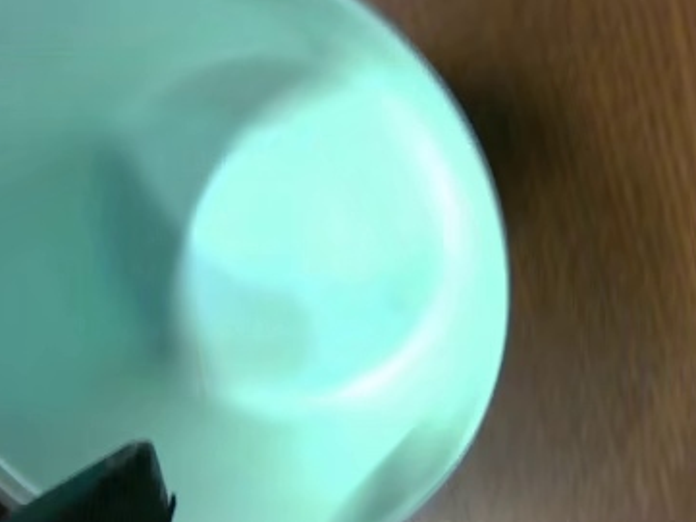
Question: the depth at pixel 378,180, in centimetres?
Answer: 14.6 centimetres

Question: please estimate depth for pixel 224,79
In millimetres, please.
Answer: 148 millimetres

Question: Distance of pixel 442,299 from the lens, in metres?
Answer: 0.147 metres

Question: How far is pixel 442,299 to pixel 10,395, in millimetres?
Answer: 95 millimetres

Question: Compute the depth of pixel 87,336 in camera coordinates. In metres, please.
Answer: 0.158 metres

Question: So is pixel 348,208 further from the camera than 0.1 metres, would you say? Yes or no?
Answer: yes

